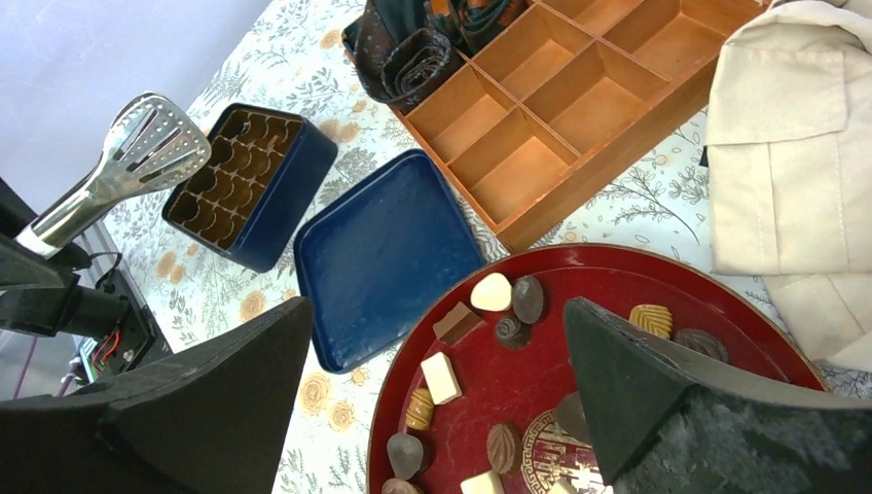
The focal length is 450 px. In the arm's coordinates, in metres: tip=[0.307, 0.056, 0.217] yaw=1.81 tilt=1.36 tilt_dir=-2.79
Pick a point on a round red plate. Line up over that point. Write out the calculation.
Round red plate: pixel (516, 383)
Going straight down, the gripper lands at: (569, 392)
Gap right in the image ≈ -0.038 m
Gap up in the image ≈ 0.009 m
Image right, in the arm's axes = (cos(yaw), sin(yaw)) = (cos(1.81), sin(1.81)) = (-0.237, 0.972)
Image up, in the arm's axes = (-sin(yaw), cos(yaw)) = (-0.972, -0.237)
Move = gap right · image right + gap up · image up = -0.038 · (-0.237, 0.972) + 0.009 · (-0.972, -0.237) = (0.000, -0.039) m
Goal = tip + move = (0.307, 0.056) + (0.000, -0.039) = (0.307, 0.017) m
Length of the move = √(0.000² + (-0.039)²) = 0.039 m
Lined up before moving (within 0.02 m)? 0.039 ≥ 0.02, so no
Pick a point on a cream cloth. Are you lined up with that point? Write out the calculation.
Cream cloth: pixel (789, 134)
Going straight down, the gripper lands at: (569, 392)
Gap right in the image ≈ 0.164 m
Gap up in the image ≈ 0.138 m
Image right, in the arm's axes = (cos(yaw), sin(yaw)) = (cos(1.81), sin(1.81)) = (-0.237, 0.972)
Image up, in the arm's axes = (-sin(yaw), cos(yaw)) = (-0.972, -0.237)
Move = gap right · image right + gap up · image up = 0.164 · (-0.237, 0.972) + 0.138 · (-0.972, -0.237) = (-0.173, 0.127) m
Goal = tip + move = (0.307, 0.056) + (-0.173, 0.127) = (0.134, 0.183) m
Length of the move = √((-0.173)² + 0.127²) = 0.215 m
Lined up (within 0.02 m)? 0.215 ≥ 0.02, so no
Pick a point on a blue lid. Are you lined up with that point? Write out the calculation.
Blue lid: pixel (386, 249)
Going straight down, the gripper lands at: (569, 392)
Gap right in the image ≈ -0.163 m
Gap up in the image ≈ 0.150 m
Image right, in the arm's axes = (cos(yaw), sin(yaw)) = (cos(1.81), sin(1.81)) = (-0.237, 0.972)
Image up, in the arm's axes = (-sin(yaw), cos(yaw)) = (-0.972, -0.237)
Move = gap right · image right + gap up · image up = -0.163 · (-0.237, 0.972) + 0.150 · (-0.972, -0.237) = (-0.107, -0.194) m
Goal = tip + move = (0.307, 0.056) + (-0.107, -0.194) = (0.200, -0.138) m
Length of the move = √((-0.107)² + (-0.194)²) = 0.222 m
Lined up (within 0.02 m)? 0.222 ≥ 0.02, so no
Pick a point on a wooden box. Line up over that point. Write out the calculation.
Wooden box: pixel (585, 82)
Going straight down, the gripper lands at: (569, 392)
Gap right in the image ≈ 0.051 m
Gap up in the image ≈ 0.264 m
Image right, in the arm's axes = (cos(yaw), sin(yaw)) = (cos(1.81), sin(1.81)) = (-0.237, 0.972)
Image up, in the arm's axes = (-sin(yaw), cos(yaw)) = (-0.972, -0.237)
Move = gap right · image right + gap up · image up = 0.051 · (-0.237, 0.972) + 0.264 · (-0.972, -0.237) = (-0.269, -0.013) m
Goal = tip + move = (0.307, 0.056) + (-0.269, -0.013) = (0.038, 0.043) m
Length of the move = √((-0.269)² + (-0.013)²) = 0.269 m
Lined up before moving (within 0.02 m)? 0.269 ≥ 0.02, so no
